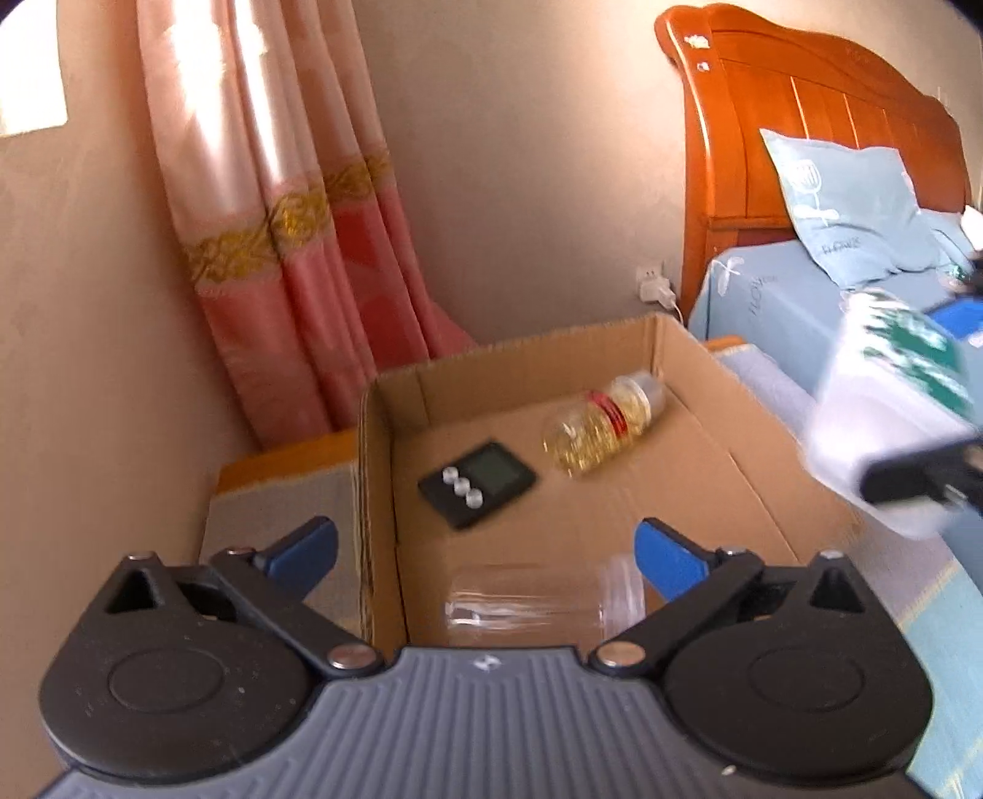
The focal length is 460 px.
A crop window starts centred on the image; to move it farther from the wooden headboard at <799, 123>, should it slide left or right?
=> Left
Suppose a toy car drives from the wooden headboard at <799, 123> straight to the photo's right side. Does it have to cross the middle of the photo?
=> No
